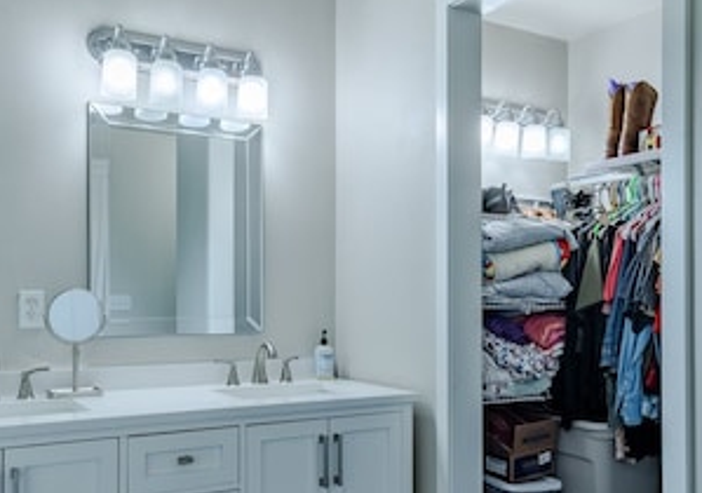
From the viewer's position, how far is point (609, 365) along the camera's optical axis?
2776mm

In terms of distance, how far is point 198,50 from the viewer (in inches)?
103

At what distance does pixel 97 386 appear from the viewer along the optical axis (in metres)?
2.31

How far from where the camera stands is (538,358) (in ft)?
9.50

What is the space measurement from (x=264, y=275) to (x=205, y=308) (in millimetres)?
255

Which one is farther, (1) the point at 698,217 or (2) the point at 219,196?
(2) the point at 219,196

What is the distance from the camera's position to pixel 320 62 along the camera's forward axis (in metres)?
2.90

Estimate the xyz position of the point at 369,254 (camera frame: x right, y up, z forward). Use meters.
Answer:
(0.06, -0.04, 2.69)

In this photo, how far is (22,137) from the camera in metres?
2.27

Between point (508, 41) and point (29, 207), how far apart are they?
2.43 metres

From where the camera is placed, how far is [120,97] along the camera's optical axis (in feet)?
7.92

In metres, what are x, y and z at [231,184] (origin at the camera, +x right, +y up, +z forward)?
(-0.45, 0.23, 2.68)

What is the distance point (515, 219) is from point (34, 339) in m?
1.87

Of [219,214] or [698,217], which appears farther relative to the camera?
[219,214]

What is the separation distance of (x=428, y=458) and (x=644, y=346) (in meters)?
0.91

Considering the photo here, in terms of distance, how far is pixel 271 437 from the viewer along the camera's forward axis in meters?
2.09

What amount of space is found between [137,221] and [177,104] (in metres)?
0.44

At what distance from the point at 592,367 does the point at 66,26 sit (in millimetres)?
2293

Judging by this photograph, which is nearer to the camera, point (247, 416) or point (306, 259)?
point (247, 416)

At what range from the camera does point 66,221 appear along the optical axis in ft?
7.64

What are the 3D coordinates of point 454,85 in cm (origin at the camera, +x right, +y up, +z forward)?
(32, 50, 236)

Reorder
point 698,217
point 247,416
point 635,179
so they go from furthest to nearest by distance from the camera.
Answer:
point 635,179 > point 247,416 > point 698,217

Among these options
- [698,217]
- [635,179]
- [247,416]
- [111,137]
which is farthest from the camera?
[635,179]
